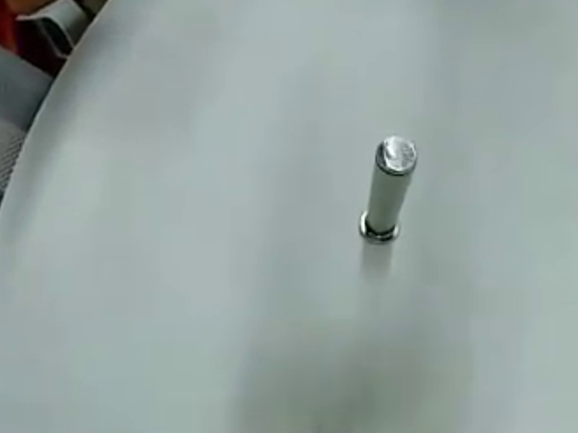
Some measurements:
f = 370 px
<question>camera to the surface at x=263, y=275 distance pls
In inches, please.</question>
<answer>I'd say 5.9in.</answer>
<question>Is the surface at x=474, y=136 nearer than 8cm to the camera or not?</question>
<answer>No</answer>
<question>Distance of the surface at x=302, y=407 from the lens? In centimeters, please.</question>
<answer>Roughly 12.7cm.</answer>
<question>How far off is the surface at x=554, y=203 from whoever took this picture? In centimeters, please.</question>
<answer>About 14.4cm.</answer>
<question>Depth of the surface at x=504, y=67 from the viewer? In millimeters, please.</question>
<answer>Close to 178mm.</answer>
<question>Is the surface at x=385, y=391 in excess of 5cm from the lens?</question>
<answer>Yes</answer>
